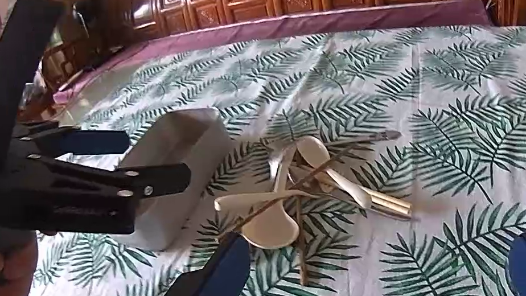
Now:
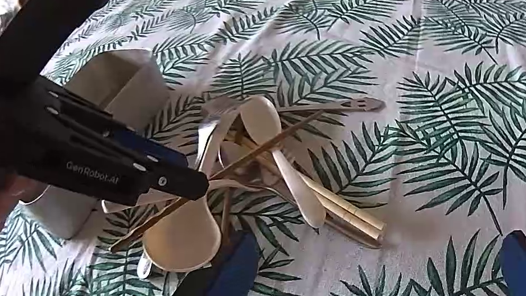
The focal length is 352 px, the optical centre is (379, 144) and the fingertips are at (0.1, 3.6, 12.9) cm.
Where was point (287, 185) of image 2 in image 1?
[342, 189]
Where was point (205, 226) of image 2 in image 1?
[286, 221]
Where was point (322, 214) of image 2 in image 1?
[369, 204]
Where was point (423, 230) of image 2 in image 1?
[437, 207]
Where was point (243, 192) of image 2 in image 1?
[309, 199]
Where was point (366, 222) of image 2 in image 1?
[400, 205]
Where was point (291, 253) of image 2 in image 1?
[349, 232]
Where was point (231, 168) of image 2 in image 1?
[299, 183]
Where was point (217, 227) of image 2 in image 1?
[295, 222]
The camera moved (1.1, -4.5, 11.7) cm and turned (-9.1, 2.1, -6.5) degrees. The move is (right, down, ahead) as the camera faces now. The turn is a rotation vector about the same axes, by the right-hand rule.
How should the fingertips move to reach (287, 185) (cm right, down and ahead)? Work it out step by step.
Same point in image 1: (342, 189)
Lens distortion: small
With the camera's turn undone = (342, 189) rotated by (9.1, -2.1, 6.5) degrees = (328, 128)
Parallax in y = 128 − 185 = -57 px
Pixels from centre = 128 − 144 = -16 px
Depth = (focal length × move down − pixels from centre × move ahead) / parallax = (352 × (-4.5) − (-16) × 11.7) / (-57) = (-1584 − (-187.2)) / (-57) = -1396.8 / (-57) = 24.5 cm
Right of the camera ≈ -6.6 cm
Down from the camera ≈ 2.9 cm
Offset = (right, down, depth) − fingertips = (-6.6, 2.9, 24.5) − (0.1, 3.6, 12.9) = (-6.7, -0.7, 11.6) cm
Between the fingers? no
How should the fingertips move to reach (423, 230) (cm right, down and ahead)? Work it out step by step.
Same point in image 1: (437, 207)
Lens distortion: small
With the camera's turn undone = (437, 207) rotated by (9.1, -2.1, 6.5) degrees = (419, 156)
Parallax in y = 156 − 230 = -74 px
Pixels from centre = 156 − 144 = 12 px
Depth = (focal length × move down − pixels from centre × move ahead) / parallax = (352 × (-4.5) − 12 × 11.7) / (-74) = (-1584 − 140.4) / (-74) = -1724.4 / (-74) = 23.3 cm
Right of the camera ≈ 3.0 cm
Down from the camera ≈ 5.9 cm
Offset = (right, down, depth) − fingertips = (3.0, 5.9, 23.3) − (0.1, 3.6, 12.9) = (2.9, 2.3, 10.4) cm
Between the fingers? no
